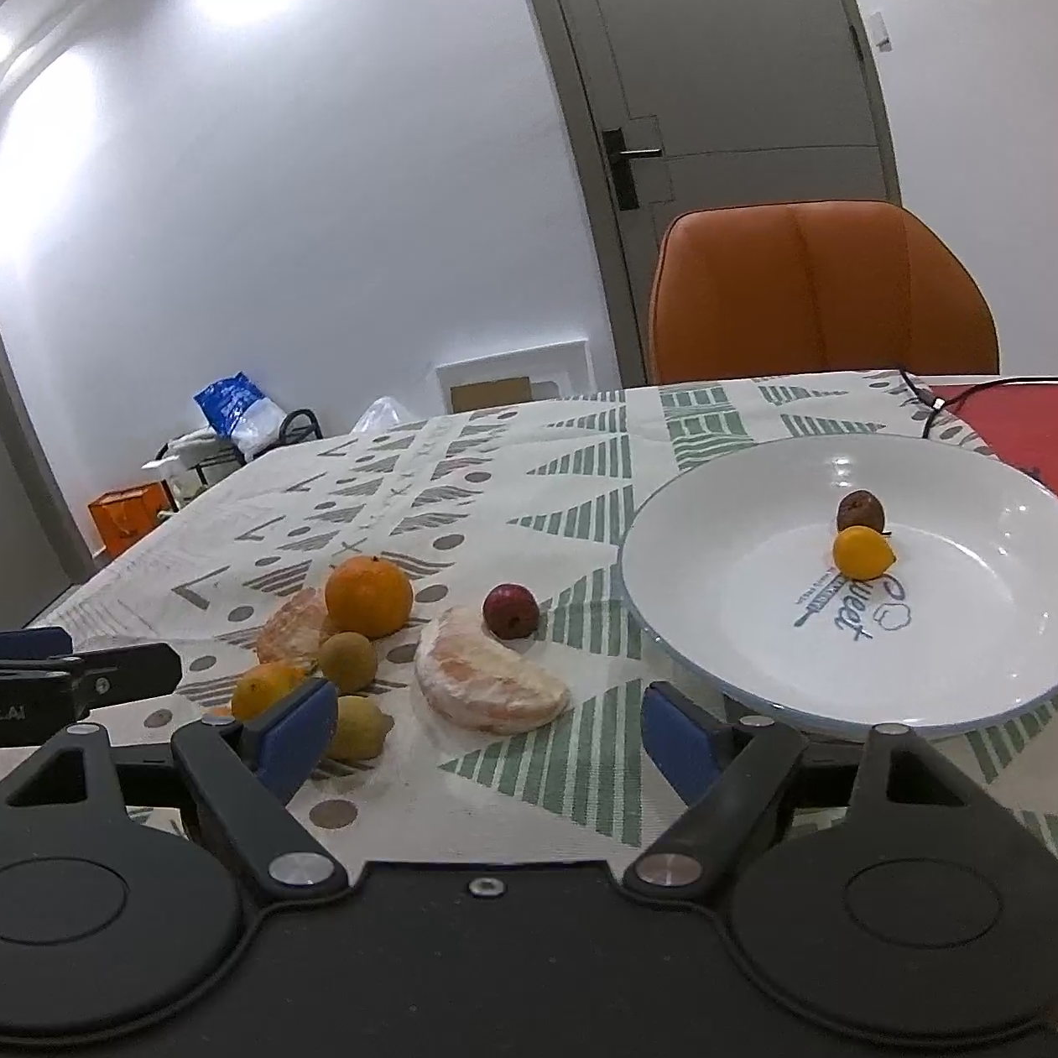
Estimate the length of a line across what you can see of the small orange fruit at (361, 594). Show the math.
Actual span ~ 4.3 cm
Opposite edges: (326, 586), (411, 607)
Span in pixels = sqrt((411 - 326)**2 + (607 - 586)**2) = 88 px
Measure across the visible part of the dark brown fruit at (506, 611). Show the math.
Actual span ~ 2.4 cm
Opposite edges: (482, 611), (539, 611)
Span in pixels = 539 - 482 = 57 px
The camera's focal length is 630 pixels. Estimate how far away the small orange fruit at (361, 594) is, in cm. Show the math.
Distance = focal length * actual span / span in pixels = 630 * 4.3 / 88 = 30.8 cm
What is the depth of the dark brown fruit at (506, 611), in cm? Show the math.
Distance = focal length * actual span / span in pixels = 630 * 2.4 / 57 = 26.5 cm
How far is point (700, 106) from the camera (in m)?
1.264
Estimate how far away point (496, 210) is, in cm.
154.9
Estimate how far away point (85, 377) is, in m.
2.179
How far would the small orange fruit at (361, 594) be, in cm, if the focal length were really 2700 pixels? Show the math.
Distance = focal length * actual span / span in pixels = 2700 * 4.3 / 88 = 131.9 cm
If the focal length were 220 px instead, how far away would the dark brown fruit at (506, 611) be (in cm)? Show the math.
Distance = focal length * actual span / span in pixels = 220 * 2.4 / 57 = 9.3 cm
